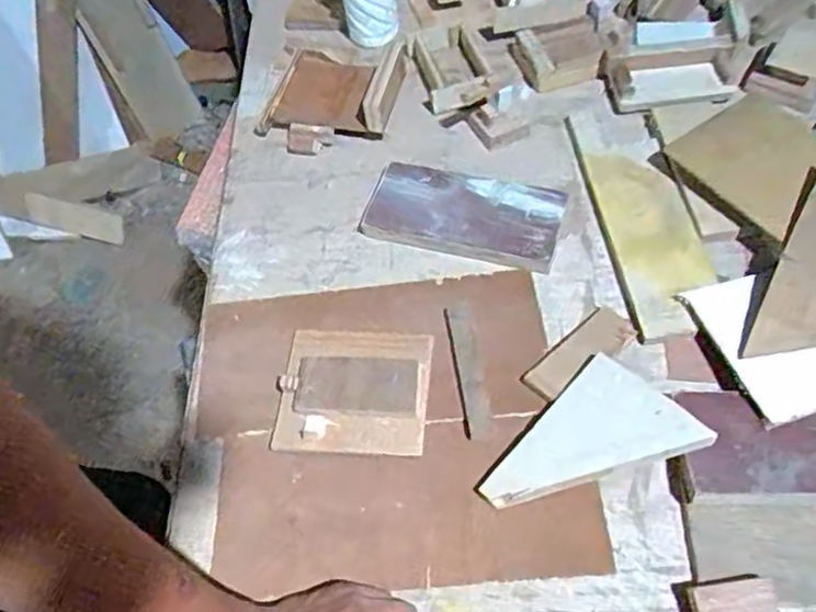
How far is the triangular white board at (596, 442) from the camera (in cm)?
51.7
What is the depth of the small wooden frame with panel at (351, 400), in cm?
58.1
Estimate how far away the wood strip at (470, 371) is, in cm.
58.3
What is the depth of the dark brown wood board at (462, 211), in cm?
67.7
